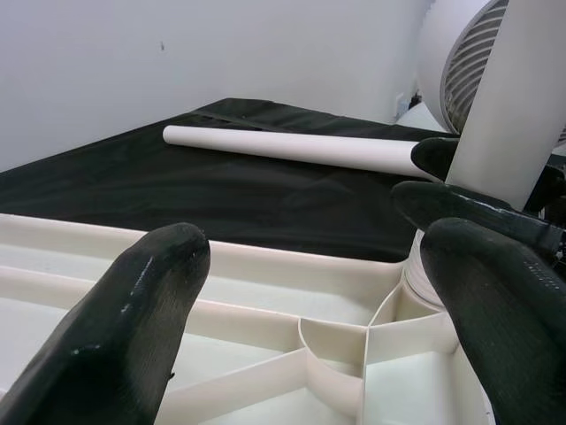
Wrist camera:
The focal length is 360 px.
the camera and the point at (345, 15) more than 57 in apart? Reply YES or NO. NO.
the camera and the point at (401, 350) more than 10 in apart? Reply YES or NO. NO.
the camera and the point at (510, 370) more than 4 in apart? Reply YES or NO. NO.
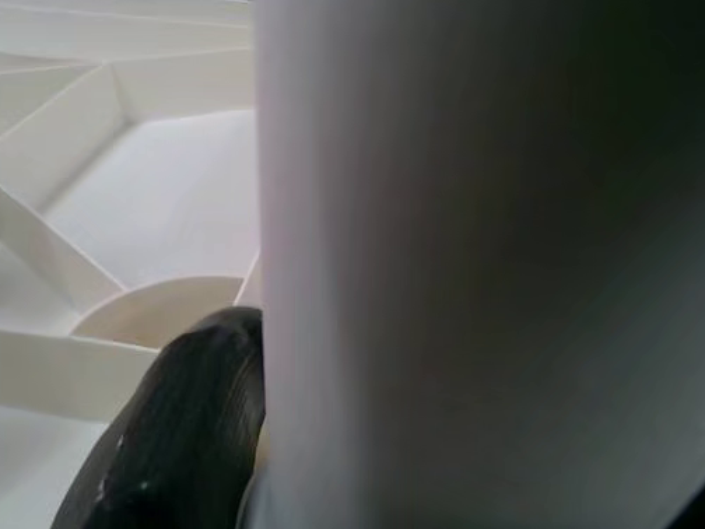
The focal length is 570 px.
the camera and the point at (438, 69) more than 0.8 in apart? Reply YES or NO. YES.
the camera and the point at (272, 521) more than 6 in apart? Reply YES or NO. NO.
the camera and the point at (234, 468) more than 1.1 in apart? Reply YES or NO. YES.
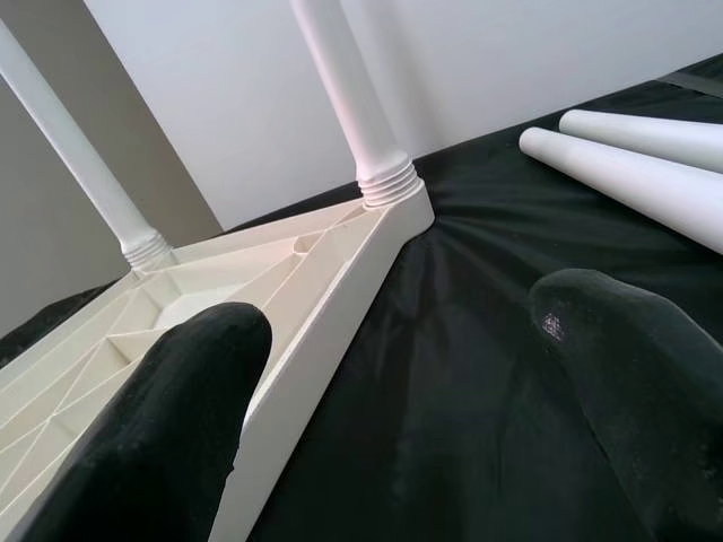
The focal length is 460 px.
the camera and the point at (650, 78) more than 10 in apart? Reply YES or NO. YES.
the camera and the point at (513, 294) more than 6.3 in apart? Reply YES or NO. YES.
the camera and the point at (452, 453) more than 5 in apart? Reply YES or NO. YES.
